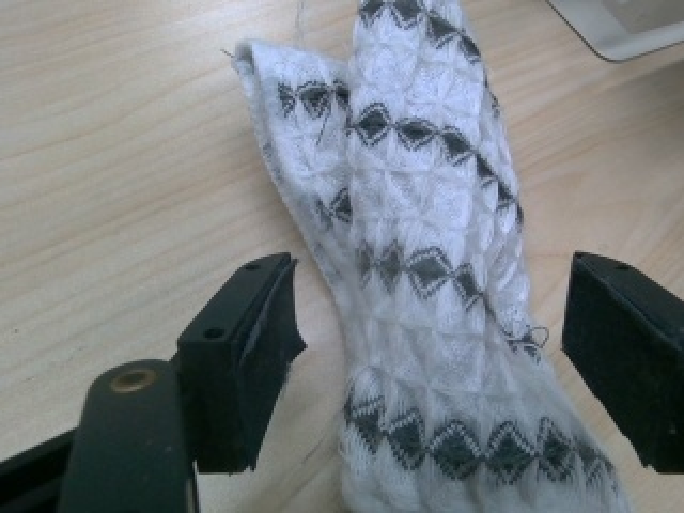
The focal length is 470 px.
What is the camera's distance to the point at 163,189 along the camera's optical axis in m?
0.154

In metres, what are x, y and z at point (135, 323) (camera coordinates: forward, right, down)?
(0.135, -0.057, 0.019)

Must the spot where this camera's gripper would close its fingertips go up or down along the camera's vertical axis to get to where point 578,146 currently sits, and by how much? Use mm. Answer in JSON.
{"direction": "up", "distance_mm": 51}

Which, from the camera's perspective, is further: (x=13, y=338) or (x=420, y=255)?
(x=13, y=338)

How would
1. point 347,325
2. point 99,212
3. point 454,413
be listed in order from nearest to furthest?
point 454,413 < point 347,325 < point 99,212

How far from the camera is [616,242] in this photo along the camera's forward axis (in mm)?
157

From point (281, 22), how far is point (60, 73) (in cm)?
8.3

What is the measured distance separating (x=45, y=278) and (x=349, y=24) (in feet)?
0.481

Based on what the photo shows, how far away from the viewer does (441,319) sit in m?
0.083

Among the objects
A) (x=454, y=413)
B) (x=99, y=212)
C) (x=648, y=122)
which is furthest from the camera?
(x=648, y=122)

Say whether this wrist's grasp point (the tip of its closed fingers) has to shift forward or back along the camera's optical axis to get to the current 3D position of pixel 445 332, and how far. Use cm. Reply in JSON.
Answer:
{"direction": "back", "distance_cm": 3.0}

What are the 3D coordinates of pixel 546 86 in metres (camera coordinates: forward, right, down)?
(0.189, 0.086, -0.072)

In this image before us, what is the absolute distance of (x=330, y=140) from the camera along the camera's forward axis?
11.5cm

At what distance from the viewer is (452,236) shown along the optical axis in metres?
0.087

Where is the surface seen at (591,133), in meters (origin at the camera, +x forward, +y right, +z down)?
(0.179, 0.101, -0.050)

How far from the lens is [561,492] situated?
0.087 metres

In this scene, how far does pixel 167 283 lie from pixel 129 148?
0.170 ft

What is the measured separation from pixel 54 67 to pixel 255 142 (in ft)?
0.251

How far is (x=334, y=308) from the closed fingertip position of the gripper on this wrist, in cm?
3.7

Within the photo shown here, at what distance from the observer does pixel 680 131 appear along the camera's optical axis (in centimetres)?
18.3

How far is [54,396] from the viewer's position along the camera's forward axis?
12.5 cm

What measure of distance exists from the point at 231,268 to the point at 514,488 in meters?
0.097

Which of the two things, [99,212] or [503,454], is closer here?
[503,454]

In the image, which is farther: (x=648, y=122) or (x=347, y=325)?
(x=648, y=122)

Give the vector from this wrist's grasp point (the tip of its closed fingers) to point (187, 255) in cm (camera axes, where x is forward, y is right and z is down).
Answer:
(3.3, -6.7, -0.8)

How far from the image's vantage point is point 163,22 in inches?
7.37

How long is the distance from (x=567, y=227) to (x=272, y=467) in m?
0.123
